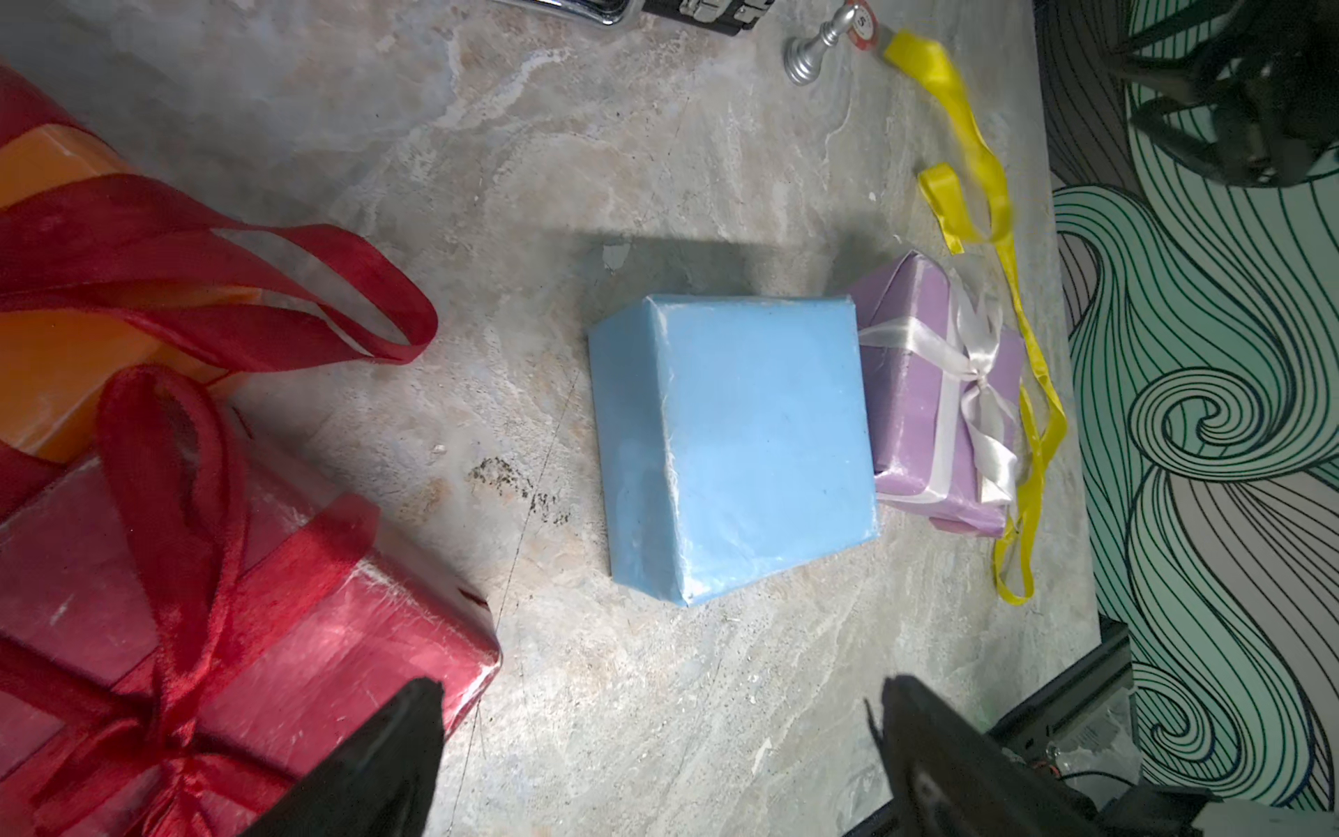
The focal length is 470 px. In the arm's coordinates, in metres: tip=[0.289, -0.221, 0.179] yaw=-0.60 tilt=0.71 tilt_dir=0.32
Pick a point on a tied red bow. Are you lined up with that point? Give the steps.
Tied red bow: pixel (173, 508)
Going straight down, the gripper lands at: (507, 554)
Offset right in the image ≈ -0.104 m
Offset up in the image ≈ 0.033 m
Image right, in the arm's axes = (cos(yaw), sin(yaw)) = (cos(-0.60), sin(-0.60)) = (0.825, -0.565)
Image up, in the arm's axes = (-sin(yaw), cos(yaw)) = (0.565, 0.825)
Move = offset right · image right + offset up · image up = -0.104 · (0.825, -0.565) + 0.033 · (0.565, 0.825) = (-0.067, 0.086) m
New position = tip + move = (0.289, -0.221) + (-0.067, 0.086) = (0.222, -0.135) m
Distance to move = √((-0.067)² + 0.086²) = 0.109 m
Lined up (within 0.02 m)? 0.109 ≥ 0.02, so no
